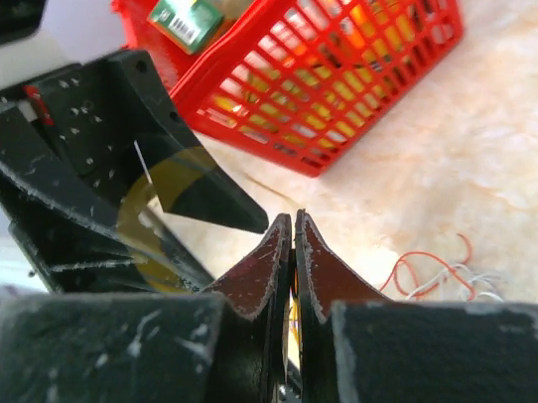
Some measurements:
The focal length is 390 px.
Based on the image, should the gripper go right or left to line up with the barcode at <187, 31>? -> left
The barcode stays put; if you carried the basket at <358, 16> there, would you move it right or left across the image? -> left
